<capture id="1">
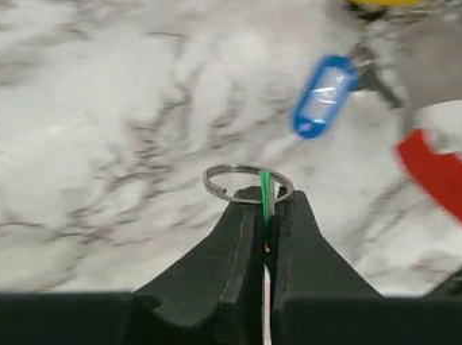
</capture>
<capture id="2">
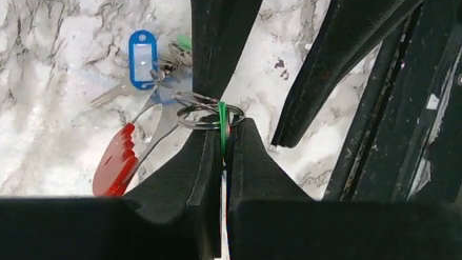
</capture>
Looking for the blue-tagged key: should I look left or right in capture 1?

right

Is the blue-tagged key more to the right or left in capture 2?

left

